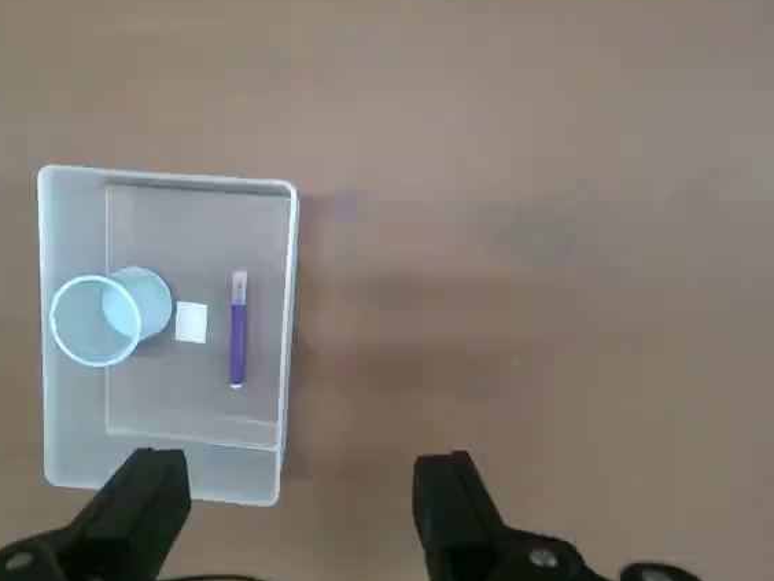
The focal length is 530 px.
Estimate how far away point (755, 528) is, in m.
0.614
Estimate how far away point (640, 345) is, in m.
0.586
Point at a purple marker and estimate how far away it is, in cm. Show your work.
Location: (239, 280)
Edges: (237, 388), (239, 271)
Size in the image = sqrt((239 - 237)^2 + (388 - 271)^2) = 117 px
Physical size ≈ 13.3 cm
Depth = focal length * physical size / size in the image = 530 * 13.3 / 117 = 60.2 cm
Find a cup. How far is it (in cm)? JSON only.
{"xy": [102, 315], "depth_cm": 60.0}
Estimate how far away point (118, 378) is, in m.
0.621
